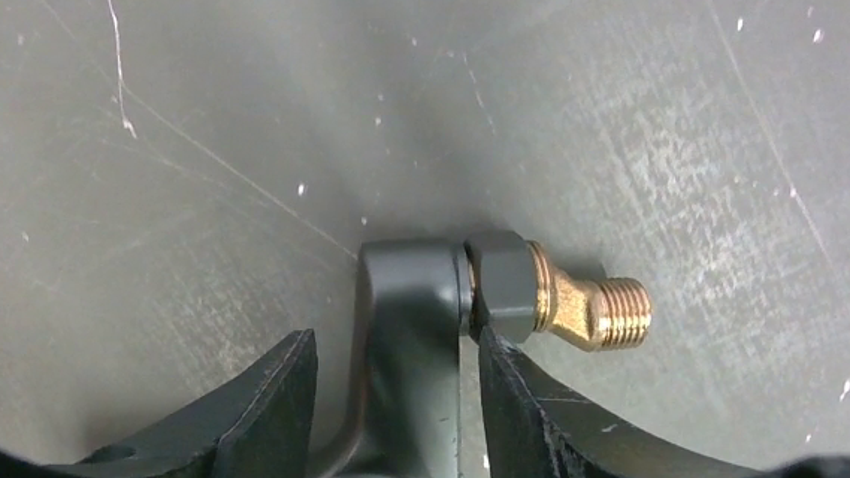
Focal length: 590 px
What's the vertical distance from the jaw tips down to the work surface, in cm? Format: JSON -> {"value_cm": 2.9}
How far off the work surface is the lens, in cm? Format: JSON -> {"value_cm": 17.0}
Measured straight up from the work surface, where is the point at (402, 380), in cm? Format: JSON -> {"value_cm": 3.6}
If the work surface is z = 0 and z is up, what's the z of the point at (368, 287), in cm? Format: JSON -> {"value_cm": 3.4}
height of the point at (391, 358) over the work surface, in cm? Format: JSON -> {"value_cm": 3.6}
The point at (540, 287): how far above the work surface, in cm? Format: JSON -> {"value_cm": 2.7}
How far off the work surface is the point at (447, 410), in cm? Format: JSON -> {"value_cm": 3.3}
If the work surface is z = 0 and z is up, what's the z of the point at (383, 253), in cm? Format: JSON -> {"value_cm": 3.0}
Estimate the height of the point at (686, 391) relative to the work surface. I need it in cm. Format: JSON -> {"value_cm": 0.0}
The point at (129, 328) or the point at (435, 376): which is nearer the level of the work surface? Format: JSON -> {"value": "point at (129, 328)"}
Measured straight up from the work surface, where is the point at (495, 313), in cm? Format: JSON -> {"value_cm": 3.2}
